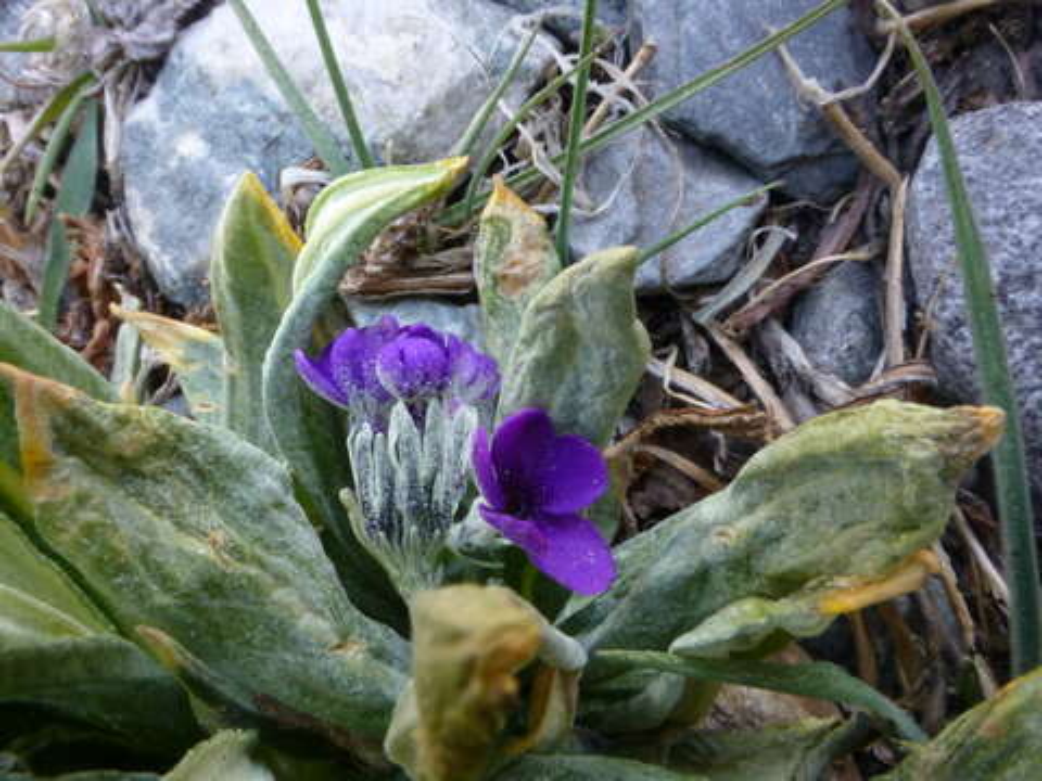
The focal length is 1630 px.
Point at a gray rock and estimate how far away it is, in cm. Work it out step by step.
Pixel: (663, 207)
Endpoints: (582, 181), (747, 237)
Apparent size = √((747 - 582)² + (237 - 181)²) = 174 px
Real size ≈ 2.8 cm
Distance from the camera = focal length × real size / apparent size = 1630 × 2.8 / 174 = 26.2 cm
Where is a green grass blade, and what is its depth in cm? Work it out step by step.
Pixel: (769, 677)
Endpoints: (600, 651), (925, 734)
Apparent size = √((925 - 600)² + (734 - 651)²) = 335 px
Real size ≈ 3.7 cm
Distance from the camera = focal length × real size / apparent size = 1630 × 3.7 / 335 = 18.0 cm
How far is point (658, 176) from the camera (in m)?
0.26
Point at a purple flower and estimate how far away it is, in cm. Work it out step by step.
Pixel: (398, 369)
Endpoints: (298, 367), (498, 372)
Apparent size = √((498 - 298)² + (372 - 367)²) = 200 px
Real size ≈ 2.3 cm
Distance from the camera = focal length × real size / apparent size = 1630 × 2.3 / 200 = 18.7 cm
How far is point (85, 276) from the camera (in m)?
0.29
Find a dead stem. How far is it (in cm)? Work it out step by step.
Pixel: (886, 176)
Endpoints: (782, 46), (904, 359)
Apparent size = √((904 - 782)² + (359 - 46)²) = 336 px
Real size ≈ 5.1 cm
Distance from the camera = focal length × real size / apparent size = 1630 × 5.1 / 336 = 24.7 cm
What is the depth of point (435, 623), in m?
0.14
